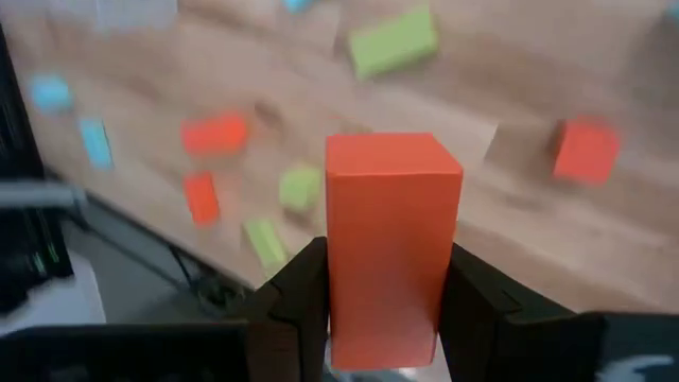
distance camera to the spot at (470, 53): 24.4 centimeters.
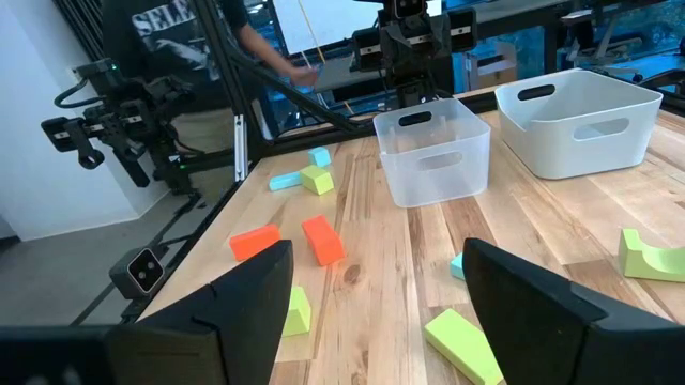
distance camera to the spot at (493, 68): 333.7 centimeters.
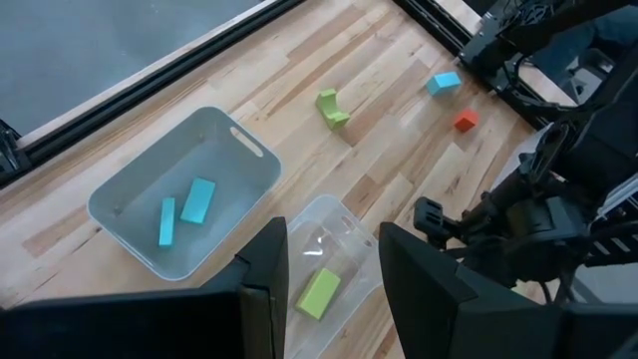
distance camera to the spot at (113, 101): 44.9 centimeters.
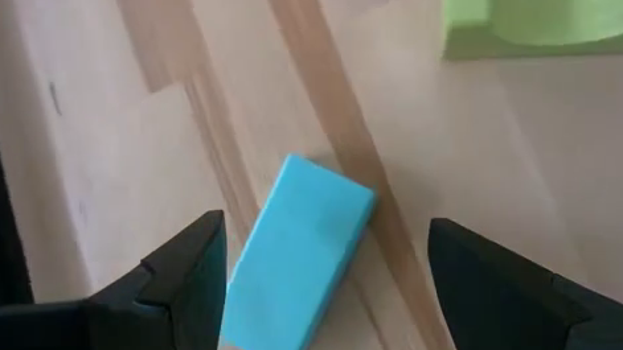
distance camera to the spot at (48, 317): 3.9 centimeters.
